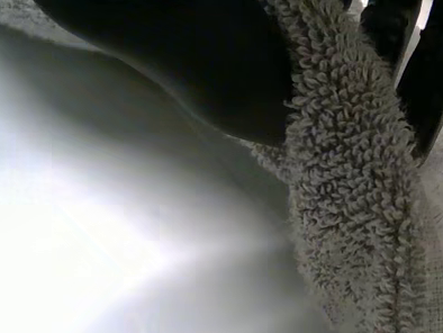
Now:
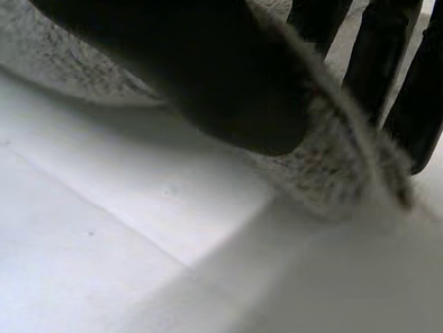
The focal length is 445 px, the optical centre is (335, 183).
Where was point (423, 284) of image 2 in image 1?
out of view
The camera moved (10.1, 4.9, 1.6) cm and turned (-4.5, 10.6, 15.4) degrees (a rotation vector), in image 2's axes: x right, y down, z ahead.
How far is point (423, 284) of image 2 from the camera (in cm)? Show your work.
Match in image 1: out of view, so can't triangulate
Estimated depth ≈ 15.9 cm
